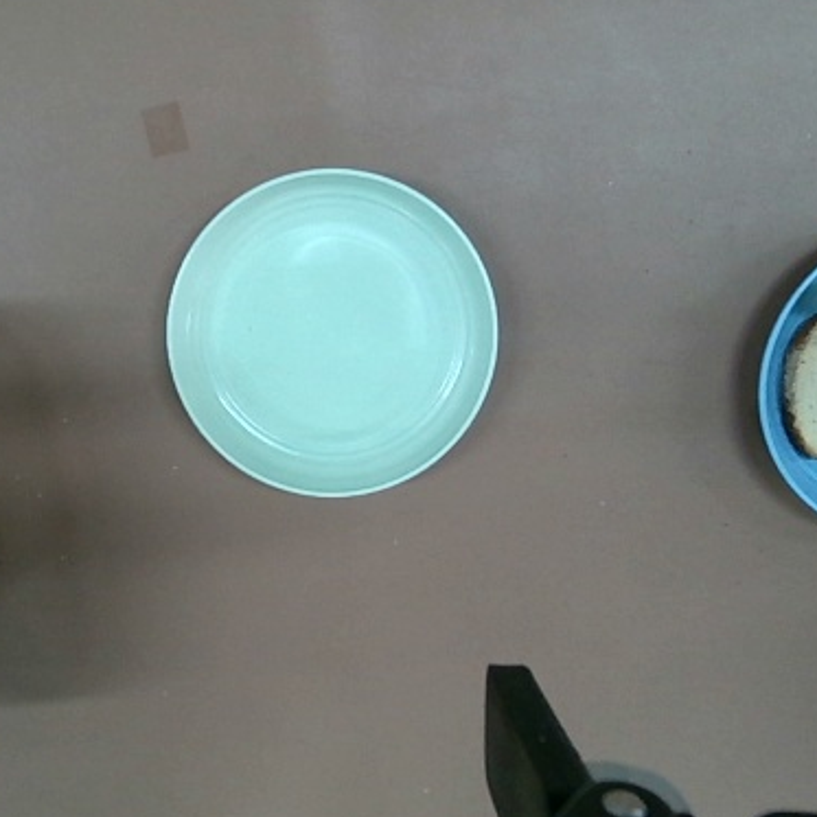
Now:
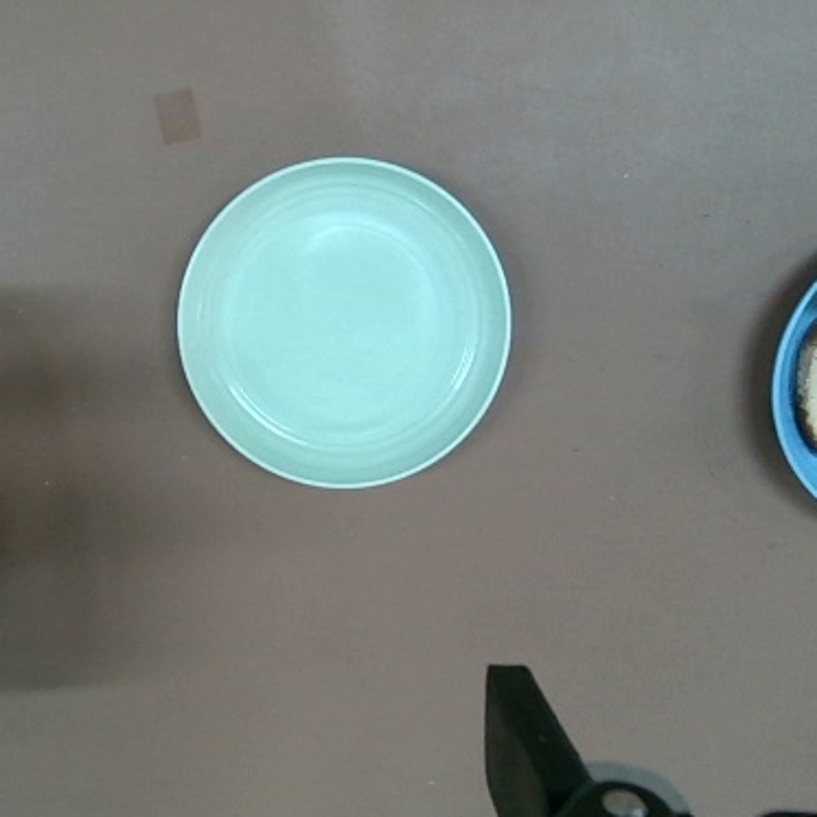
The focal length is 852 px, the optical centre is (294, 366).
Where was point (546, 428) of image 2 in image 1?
[535, 434]
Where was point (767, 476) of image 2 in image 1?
[756, 480]
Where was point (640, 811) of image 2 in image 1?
on the gripper
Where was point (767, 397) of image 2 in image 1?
[754, 401]
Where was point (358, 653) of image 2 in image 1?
[351, 662]
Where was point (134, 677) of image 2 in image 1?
[129, 688]
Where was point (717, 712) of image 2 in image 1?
[711, 717]
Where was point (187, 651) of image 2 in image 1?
[181, 662]
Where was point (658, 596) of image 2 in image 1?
[649, 601]
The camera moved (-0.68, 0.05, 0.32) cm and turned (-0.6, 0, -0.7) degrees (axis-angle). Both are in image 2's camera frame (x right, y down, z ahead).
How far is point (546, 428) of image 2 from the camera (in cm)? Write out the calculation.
Match in image 1: (535, 434)
Lens distortion: small
Without the rotation = (535, 434) rotated by (0.6, 0, 0.7) degrees = (534, 428)
Shift in x = 534 - 546 = -12 px
Pixels from centre = 534 - 294 = 240 px
Depth = (focal length × move right - pixels from centre × move ahead) / shift = (852 × (-0.68) - 240 × 0.32) / (-12) = (-579.36 - 76.8) / (-12) = -656.16 / (-12) = 54.7 cm
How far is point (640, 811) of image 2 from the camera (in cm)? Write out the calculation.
Match in image 1: it moves with the camera, so can't triangulate
Estimated depth ≈ 10.1 cm
